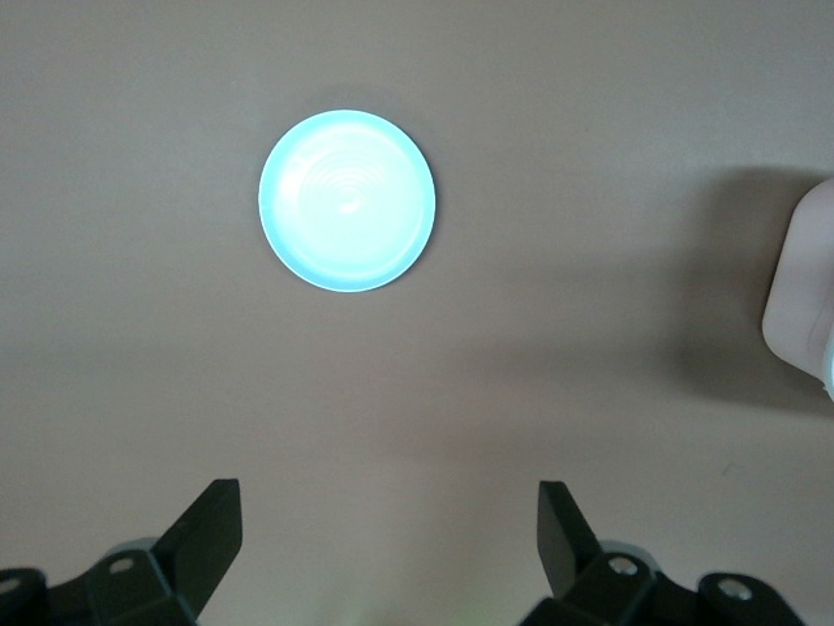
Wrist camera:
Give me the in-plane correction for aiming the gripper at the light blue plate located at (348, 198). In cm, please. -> Left 6.8 cm, up 15.7 cm.
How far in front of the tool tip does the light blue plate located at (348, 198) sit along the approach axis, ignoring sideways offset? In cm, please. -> 39.2 cm.
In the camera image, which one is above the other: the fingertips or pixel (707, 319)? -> Pixel (707, 319).
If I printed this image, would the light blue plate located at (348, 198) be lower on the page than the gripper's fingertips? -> No.
